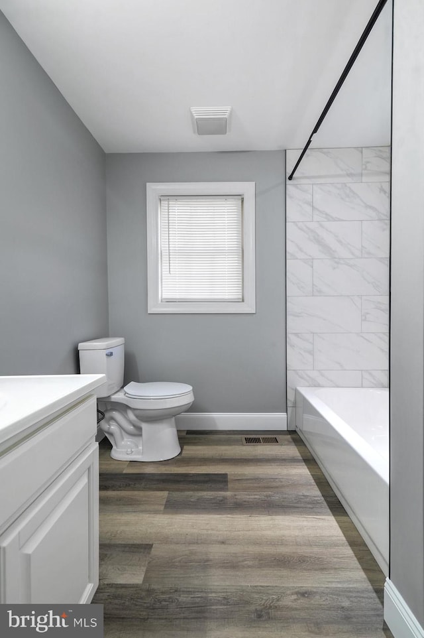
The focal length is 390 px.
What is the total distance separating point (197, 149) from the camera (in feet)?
10.5

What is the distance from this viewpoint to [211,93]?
2354 mm

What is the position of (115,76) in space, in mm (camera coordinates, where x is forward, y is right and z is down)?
(2186, -547, -1375)

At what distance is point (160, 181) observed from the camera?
10.7ft

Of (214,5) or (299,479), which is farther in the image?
(299,479)

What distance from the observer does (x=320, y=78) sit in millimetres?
2221

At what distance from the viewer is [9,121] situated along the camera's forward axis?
1.75 meters

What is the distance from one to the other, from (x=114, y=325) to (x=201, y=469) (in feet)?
4.71

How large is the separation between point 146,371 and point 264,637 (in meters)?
2.26

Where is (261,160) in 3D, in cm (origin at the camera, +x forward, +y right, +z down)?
(323, 41, -132)

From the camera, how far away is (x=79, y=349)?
8.34 ft

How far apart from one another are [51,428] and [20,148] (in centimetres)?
150

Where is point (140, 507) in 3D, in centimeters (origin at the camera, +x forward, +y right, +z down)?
(202, -37, 99)

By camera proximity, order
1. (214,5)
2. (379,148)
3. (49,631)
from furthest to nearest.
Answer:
1. (379,148)
2. (214,5)
3. (49,631)

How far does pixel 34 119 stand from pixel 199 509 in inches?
86.0

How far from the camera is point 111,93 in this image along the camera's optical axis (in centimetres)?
236

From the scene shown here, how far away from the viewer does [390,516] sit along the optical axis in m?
1.29

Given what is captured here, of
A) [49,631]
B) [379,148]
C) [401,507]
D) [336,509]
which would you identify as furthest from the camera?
[379,148]

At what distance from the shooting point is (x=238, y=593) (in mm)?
1399

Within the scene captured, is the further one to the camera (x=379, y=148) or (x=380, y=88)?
(x=379, y=148)

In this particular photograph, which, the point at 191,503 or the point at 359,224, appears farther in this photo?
the point at 359,224

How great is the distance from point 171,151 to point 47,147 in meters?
1.32

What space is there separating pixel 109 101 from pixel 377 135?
1988 millimetres
